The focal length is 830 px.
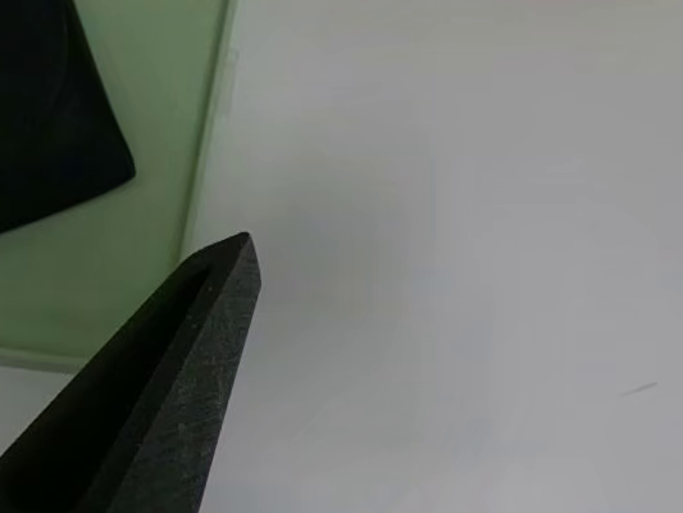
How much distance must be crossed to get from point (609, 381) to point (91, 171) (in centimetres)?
22.8

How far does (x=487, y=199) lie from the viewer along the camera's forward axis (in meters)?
0.367

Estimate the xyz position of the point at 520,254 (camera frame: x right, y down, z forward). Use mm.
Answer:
(80, -1, 363)

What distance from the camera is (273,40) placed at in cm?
37.7

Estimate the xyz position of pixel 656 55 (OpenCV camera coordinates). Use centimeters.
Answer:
(15.4, -9.9, 39.0)

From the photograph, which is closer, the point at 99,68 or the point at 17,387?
the point at 17,387

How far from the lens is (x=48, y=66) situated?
335 mm

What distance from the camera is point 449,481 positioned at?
338 mm

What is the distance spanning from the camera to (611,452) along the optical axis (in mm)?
345

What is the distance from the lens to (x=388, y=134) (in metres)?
0.371

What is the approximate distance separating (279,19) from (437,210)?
10.8 centimetres

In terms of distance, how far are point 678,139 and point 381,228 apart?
0.497 feet

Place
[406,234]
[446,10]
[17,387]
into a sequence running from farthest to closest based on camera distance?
1. [446,10]
2. [406,234]
3. [17,387]

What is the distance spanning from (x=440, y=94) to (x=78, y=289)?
0.171 meters

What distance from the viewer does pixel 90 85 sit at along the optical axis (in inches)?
13.57

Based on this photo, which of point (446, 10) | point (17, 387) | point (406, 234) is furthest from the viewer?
point (446, 10)

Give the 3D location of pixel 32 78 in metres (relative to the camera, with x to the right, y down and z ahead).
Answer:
(-0.109, -0.064, 0.331)

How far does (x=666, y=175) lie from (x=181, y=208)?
218mm

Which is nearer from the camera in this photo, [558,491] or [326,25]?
[558,491]

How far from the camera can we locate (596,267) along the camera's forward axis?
364 millimetres

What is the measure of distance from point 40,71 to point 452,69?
167 mm

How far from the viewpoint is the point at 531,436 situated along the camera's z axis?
1.131 ft
